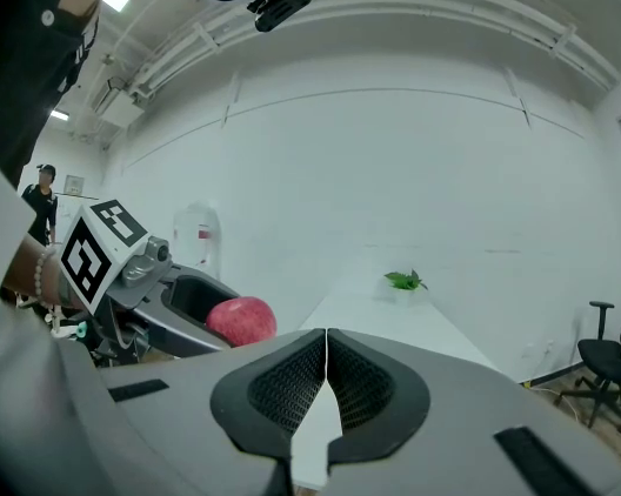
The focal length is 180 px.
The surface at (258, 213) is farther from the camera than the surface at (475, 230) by 0.433 m.
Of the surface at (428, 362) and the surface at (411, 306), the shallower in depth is the surface at (428, 362).
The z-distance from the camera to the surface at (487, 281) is 0.749 m.
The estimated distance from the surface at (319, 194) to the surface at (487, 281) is 1.168 m.
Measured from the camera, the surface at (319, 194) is 1.058 m away.
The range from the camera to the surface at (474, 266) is 0.779 m.
